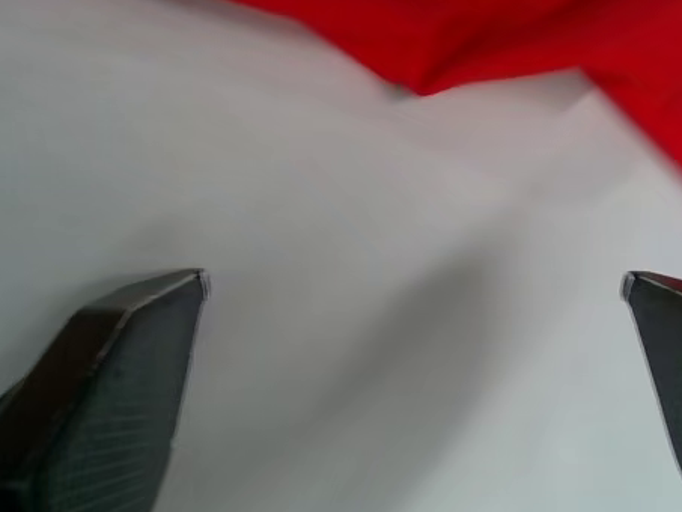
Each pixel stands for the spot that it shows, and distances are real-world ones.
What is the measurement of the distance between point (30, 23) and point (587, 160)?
0.400 feet

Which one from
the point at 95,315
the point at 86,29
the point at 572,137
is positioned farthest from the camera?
the point at 572,137

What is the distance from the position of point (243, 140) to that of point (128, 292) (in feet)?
0.126

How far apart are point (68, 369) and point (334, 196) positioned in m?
0.061

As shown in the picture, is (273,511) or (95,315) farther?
(273,511)

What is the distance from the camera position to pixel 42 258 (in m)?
0.092

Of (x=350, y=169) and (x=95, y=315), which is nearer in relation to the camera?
(x=95, y=315)

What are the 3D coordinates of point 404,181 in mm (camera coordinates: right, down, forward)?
(13, -16, 121)

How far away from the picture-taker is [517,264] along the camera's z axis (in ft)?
0.422

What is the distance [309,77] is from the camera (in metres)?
0.114

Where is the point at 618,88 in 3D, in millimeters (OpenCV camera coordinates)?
(75, -45, 151)

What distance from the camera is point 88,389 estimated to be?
0.210ft

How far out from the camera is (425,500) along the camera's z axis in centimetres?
11.0

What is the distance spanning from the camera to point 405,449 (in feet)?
0.361

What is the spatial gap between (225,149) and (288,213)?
0.016 m

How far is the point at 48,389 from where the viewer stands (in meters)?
0.065

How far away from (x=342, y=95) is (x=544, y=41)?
0.045 m

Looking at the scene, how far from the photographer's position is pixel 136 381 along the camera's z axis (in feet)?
0.243

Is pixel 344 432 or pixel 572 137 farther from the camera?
pixel 572 137

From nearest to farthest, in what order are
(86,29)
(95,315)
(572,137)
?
(95,315), (86,29), (572,137)

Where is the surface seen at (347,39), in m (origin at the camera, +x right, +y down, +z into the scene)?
(0.001, -0.043, 0.114)

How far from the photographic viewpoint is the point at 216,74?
10.6 cm

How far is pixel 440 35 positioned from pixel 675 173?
8.5 cm
